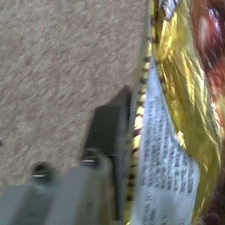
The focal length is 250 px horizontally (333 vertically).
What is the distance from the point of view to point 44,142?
0.455 feet

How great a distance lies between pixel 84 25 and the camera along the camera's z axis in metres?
0.145

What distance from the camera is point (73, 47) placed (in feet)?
0.472

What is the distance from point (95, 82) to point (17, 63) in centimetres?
4.6

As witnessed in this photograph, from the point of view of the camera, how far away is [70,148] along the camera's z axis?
0.444 ft

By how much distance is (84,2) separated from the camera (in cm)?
14.7

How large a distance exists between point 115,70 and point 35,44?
48mm

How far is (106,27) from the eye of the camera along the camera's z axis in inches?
5.64

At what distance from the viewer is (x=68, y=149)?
13.5 cm

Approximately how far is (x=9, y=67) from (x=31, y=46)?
15mm

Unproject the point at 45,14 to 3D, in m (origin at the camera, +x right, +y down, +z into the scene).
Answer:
(-0.039, -0.043, 0.150)

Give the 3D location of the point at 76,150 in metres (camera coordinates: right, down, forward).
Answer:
(-0.018, 0.015, 0.135)

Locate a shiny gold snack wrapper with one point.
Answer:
(189, 70)

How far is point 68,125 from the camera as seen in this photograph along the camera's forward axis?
0.450 ft
